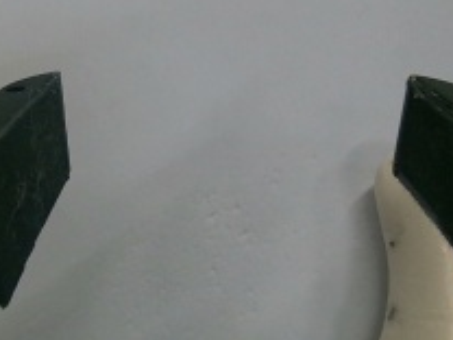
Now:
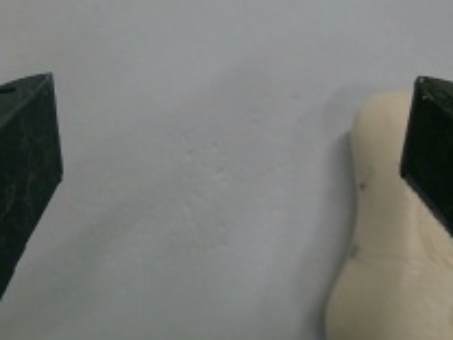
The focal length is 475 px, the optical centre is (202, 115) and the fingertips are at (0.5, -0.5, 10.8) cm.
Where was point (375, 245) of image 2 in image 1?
[415, 305]
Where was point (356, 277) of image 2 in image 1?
out of view
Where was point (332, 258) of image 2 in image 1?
[367, 322]
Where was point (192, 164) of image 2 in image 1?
[215, 226]
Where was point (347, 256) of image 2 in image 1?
[384, 319]
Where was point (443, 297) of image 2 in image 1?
out of view
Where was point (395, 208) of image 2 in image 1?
[431, 264]
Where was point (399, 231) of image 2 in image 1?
[439, 289]
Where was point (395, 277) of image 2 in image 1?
[442, 339]
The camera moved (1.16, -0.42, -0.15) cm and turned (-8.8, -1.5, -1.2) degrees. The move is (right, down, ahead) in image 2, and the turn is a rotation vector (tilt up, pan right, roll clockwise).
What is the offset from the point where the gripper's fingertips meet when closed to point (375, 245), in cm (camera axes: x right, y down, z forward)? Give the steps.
In image 1: (415, 305)
Lens distortion: small
Corrected for the turn = (415, 305) rotated by (8.8, 1.5, 1.2) degrees = (416, 231)
Parallax in x = 416 - 375 = 41 px
Pixels from centre = 416 - 202 = 214 px
Depth = (focal length · move right - pixels from centre · move ahead) / parallax = (475 · 1.16 - 214 · (-0.15)) / 41 = (551 - (-32.1)) / 41 = 583.1 / 41 = 14.2 cm
Right of the camera = (x - centre x) · depth / focal length = (375 - 202) · 14.2 / 475 = 5.2 cm
Down from the camera = (y - centre y) · depth / focal length = (245 - 115) · 14.2 / 475 = 3.9 cm
Offset = (right, down, depth) - fingertips = (5.2, 3.9, 14.2) - (0.5, -0.5, 10.8) = (4.7, 4.4, 3.4) cm
Between the fingers? no
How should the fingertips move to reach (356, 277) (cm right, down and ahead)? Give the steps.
In image 1: out of view, so can't triangulate
Estimated depth ≈ 13.7 cm
Right of the camera = (x - centre x) · depth / focal length = (356 - 202) · 13.7 / 475 = 4.4 cm
Down from the camera = (y - centre y) · depth / focal length = (277 - 115) · 13.7 / 475 = 4.7 cm
Offset = (right, down, depth) - fingertips = (4.4, 4.7, 13.7) - (0.5, -0.5, 10.8) = (3.9, 5.2, 2.9) cm
Between the fingers? no
